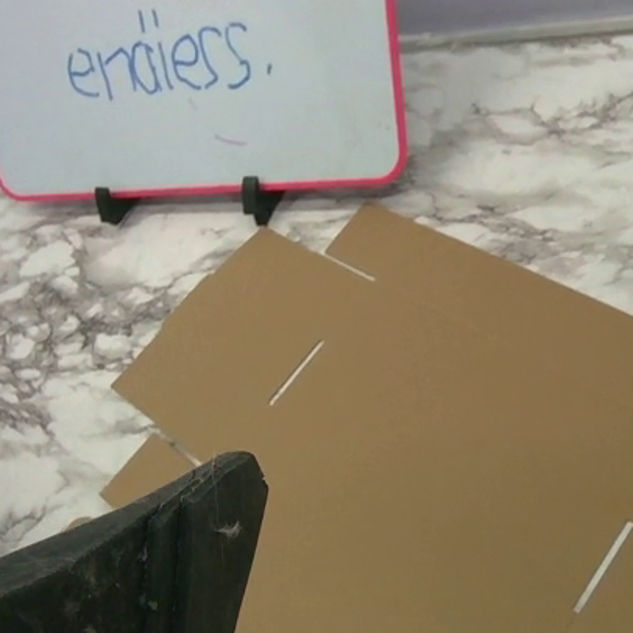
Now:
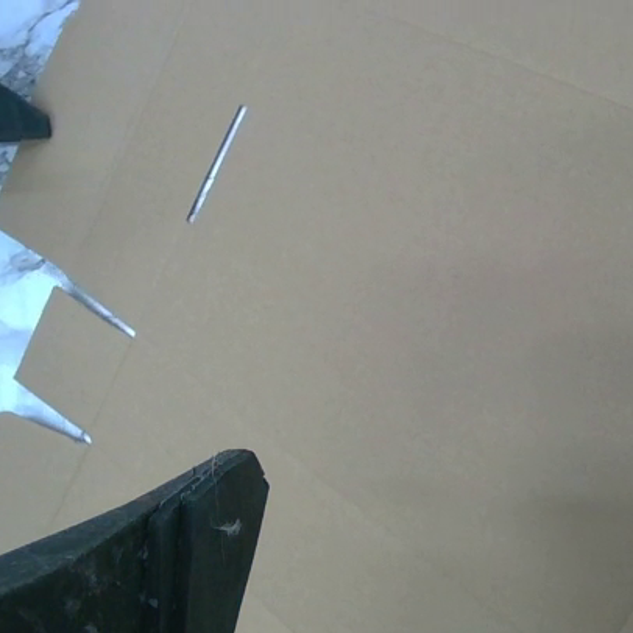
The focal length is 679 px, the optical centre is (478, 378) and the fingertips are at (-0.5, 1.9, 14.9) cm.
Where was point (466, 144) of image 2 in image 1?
[464, 380]
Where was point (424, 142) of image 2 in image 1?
[438, 377]
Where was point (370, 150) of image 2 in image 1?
[403, 377]
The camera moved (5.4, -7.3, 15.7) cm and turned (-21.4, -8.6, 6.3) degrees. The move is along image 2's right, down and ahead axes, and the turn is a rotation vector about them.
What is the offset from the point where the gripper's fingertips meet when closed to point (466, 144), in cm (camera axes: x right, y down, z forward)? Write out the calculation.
Match in image 1: (464, 380)
Lens distortion: small
Without the rotation = (464, 380) rotated by (21.4, 8.6, -6.3) degrees = (556, 109)
Disparity in x = 556 - 466 = 90 px
Pixels from centre = 556 - 478 = 78 px
Depth = (focal length * move right - pixels from centre * move ahead) / disparity = (679 * 5.4 - 78 * 15.7) / 90 = (3666.6 - 1224.6) / 90 = 2442 / 90 = 27.1 cm
Right of the camera = (x - centre x) * depth / focal length = (466 - 478) * 27.1 / 679 = -0.5 cm
Down from the camera = (y - centre y) * depth / focal length = (144 - 378) * 27.1 / 679 = -9.3 cm
From the fingertips = (right, down, depth) - fingertips = (-0.5, -9.3, 27.1) - (-0.5, 1.9, 14.9) = (0.0, -11.2, 12.2) cm
Between the fingers? no
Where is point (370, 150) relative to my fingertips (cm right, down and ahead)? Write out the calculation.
Match in image 1: (403, 377)
Lens distortion: small
Without the rotation = (403, 377) rotated by (21.4, 8.6, -6.3) degrees = (490, 115)
Disparity in x = 490 - 370 = 120 px
Pixels from centre = 490 - 478 = 12 px
Depth = (focal length * move right - pixels from centre * move ahead) / disparity = (679 * 5.4 - 12 * 15.7) / 120 = (3666.6 - 188.4) / 120 = 3478.2 / 120 = 29.0 cm
Right of the camera = (x - centre x) * depth / focal length = (370 - 478) * 29.0 / 679 = -4.6 cm
Down from the camera = (y - centre y) * depth / focal length = (150 - 378) * 29.0 / 679 = -9.7 cm
From the fingertips = (right, down, depth) - fingertips = (-4.6, -9.7, 29.0) - (-0.5, 1.9, 14.9) = (-4.1, -11.6, 14.1) cm
Between the fingers? no
